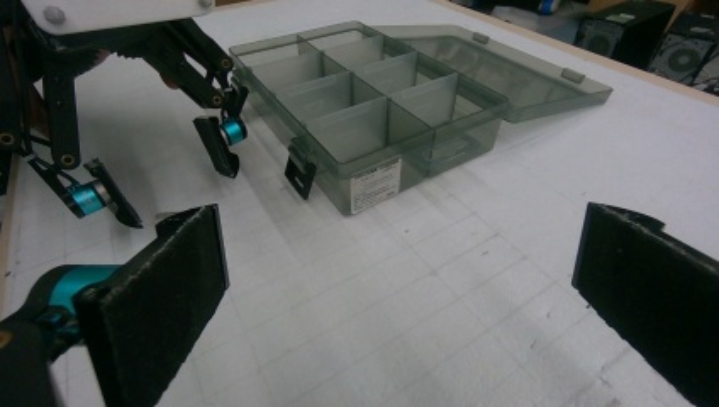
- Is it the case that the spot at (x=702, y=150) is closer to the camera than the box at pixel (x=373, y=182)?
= no
